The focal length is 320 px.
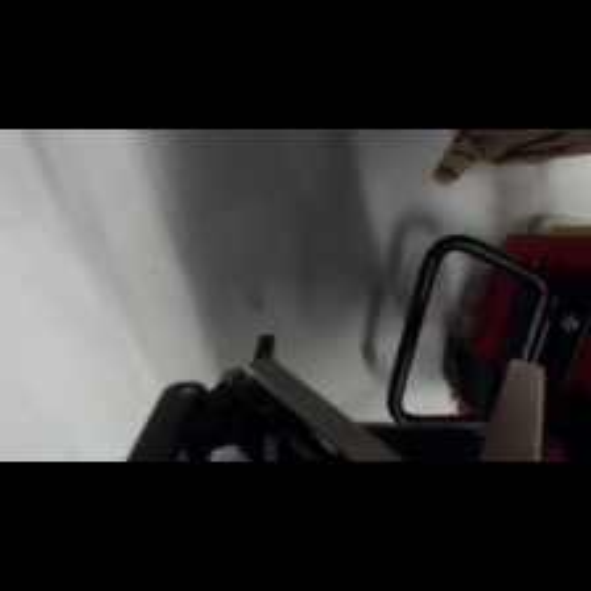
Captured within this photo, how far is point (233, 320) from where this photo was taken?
0.643 ft

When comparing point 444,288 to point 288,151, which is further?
point 444,288

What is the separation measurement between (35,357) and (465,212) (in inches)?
10.76

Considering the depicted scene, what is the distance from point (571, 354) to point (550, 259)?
49 mm

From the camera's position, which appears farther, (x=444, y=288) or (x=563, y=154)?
(x=444, y=288)

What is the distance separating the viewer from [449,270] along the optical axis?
0.667 ft

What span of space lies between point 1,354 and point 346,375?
0.209m

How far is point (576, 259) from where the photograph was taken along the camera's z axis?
14.8 cm

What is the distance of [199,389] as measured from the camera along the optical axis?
0.102 metres

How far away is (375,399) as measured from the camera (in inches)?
8.59

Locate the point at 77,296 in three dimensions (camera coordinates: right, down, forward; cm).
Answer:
(-12.6, -0.2, 18.4)

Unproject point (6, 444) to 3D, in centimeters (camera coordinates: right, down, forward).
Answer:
(-18.1, 9.1, 20.0)

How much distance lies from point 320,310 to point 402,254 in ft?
0.201

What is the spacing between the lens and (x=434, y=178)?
0.621ft

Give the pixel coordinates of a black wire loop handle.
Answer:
(463, 331)

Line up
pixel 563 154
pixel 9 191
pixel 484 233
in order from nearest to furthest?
pixel 563 154 → pixel 9 191 → pixel 484 233

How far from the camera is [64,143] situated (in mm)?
167

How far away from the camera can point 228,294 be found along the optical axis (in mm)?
192
